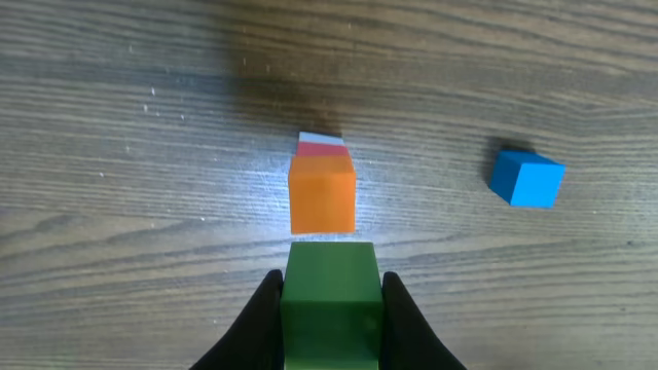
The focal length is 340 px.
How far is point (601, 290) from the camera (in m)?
0.25
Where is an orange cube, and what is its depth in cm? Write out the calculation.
Pixel: (323, 175)
Endpoints: (289, 195), (355, 193)
Span in pixels = sqrt((355 - 289)**2 + (195 - 193)**2) = 66 px
True span ~ 2.5 cm
Depth = focal length * true span / span in pixels = 340 * 2.5 / 66 = 12.9 cm
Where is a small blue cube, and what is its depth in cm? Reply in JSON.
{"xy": [526, 179], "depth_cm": 18.8}
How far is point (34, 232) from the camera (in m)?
0.21
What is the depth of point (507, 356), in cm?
27.1
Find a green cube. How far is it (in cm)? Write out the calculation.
Pixel: (332, 304)
Endpoints: (281, 306), (382, 306)
Span in pixels = 382 - 281 = 101 px
True span ~ 2.5 cm
Depth = focal length * true span / span in pixels = 340 * 2.5 / 101 = 8.4 cm
